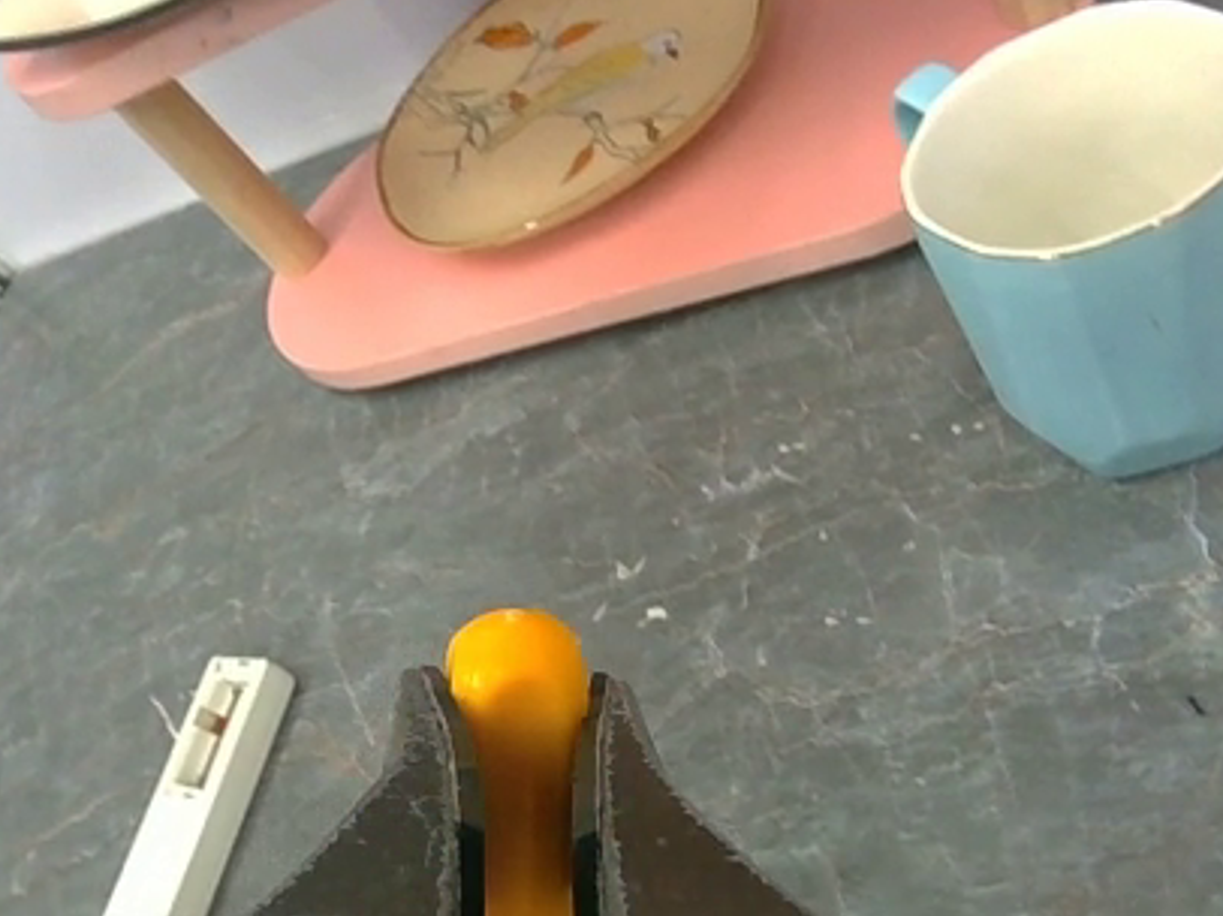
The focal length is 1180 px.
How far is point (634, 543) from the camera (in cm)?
43.2
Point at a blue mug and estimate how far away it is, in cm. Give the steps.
Position in the image: (1094, 176)
Edge pixels: (1054, 23), (1199, 457)
Apparent size = sqrt((1199 - 1054)^2 + (457 - 23)^2) = 458 px
Actual size: about 12.2 cm
Depth = focal length * actual size / apparent size = 1180 * 12.2 / 458 = 31.4 cm
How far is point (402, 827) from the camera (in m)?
0.104
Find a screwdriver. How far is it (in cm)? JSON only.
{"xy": [519, 679], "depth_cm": 12.5}
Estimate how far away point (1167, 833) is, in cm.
29.2
